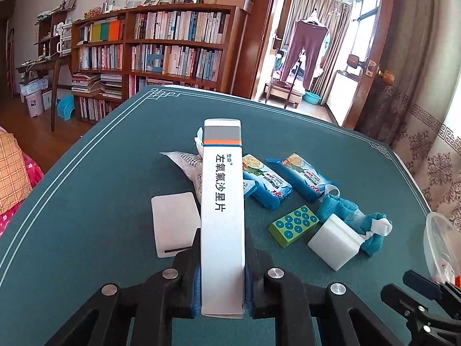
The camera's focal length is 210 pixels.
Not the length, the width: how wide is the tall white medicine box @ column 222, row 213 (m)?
0.021 m
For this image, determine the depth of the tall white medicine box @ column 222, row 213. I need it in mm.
97 mm
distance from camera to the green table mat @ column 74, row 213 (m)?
0.192 m
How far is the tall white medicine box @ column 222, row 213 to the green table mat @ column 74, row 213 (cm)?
20.1 cm
